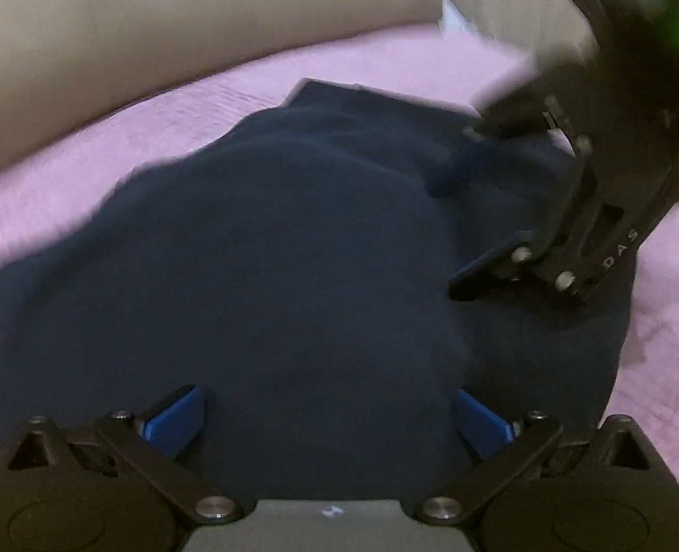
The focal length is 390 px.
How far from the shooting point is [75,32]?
0.28 meters

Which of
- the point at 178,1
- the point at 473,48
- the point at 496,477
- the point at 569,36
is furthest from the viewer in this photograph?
the point at 569,36

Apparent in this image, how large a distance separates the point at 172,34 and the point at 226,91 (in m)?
0.11

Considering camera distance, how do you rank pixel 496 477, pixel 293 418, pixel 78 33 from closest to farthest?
1. pixel 496 477
2. pixel 293 418
3. pixel 78 33

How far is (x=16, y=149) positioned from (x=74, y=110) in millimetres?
79

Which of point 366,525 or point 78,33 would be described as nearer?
point 366,525

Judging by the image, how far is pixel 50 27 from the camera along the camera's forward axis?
0.25m

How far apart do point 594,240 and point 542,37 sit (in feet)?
4.62

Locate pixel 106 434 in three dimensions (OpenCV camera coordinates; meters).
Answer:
(-0.055, 0.037, 0.073)

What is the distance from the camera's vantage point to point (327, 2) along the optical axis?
551 mm

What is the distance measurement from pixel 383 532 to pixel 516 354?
12.8cm

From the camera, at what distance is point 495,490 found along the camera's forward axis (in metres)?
0.06

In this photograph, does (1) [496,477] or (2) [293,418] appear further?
(2) [293,418]

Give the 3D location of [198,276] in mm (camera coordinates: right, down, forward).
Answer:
(-68, 0, 177)

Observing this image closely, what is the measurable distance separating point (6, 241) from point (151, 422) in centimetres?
28.2

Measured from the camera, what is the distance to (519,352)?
0.516ft

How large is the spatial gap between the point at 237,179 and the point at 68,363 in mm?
145

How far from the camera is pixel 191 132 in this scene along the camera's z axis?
13.85 inches

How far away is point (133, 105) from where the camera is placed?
1.328 feet

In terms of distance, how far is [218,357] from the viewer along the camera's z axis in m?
0.15

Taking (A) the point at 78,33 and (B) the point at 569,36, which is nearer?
(A) the point at 78,33

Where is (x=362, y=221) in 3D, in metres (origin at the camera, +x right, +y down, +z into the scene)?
(0.012, -0.028, 0.200)

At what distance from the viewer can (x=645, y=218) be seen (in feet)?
0.44
